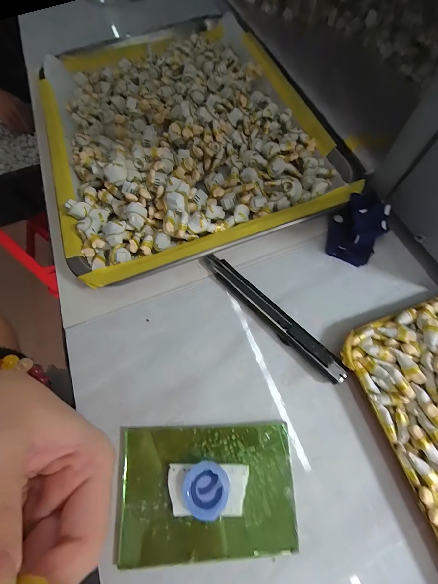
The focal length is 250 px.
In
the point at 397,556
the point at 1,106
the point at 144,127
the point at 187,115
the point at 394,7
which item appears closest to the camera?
the point at 397,556

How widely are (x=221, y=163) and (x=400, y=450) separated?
0.854 feet

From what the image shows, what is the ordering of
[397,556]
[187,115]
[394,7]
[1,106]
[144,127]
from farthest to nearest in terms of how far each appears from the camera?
[1,106], [394,7], [144,127], [187,115], [397,556]

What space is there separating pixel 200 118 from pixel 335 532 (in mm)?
318

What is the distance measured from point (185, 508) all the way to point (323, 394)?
10.9 centimetres

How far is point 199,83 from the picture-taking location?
0.288 meters

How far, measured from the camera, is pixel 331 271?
0.676 ft

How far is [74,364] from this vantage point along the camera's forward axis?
0.603 ft

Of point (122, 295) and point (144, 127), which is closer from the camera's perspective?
point (122, 295)

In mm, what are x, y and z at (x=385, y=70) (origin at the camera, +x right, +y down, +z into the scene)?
(183, -243, 275)

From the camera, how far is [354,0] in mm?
303

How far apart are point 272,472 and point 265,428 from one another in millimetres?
24

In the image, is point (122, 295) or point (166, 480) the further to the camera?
point (122, 295)

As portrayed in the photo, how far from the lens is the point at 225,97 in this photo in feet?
0.904

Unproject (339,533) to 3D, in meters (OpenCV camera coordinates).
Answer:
(0.069, 0.139, 0.144)

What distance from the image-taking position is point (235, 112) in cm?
26.2

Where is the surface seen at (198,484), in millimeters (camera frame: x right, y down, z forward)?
(-12, 115, 150)

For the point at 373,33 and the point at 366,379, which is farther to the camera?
the point at 373,33

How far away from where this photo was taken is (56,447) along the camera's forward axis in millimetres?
122

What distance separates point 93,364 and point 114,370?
1.7 centimetres

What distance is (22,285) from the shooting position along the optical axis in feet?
3.113

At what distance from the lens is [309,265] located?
208 millimetres

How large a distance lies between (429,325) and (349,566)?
0.148 metres
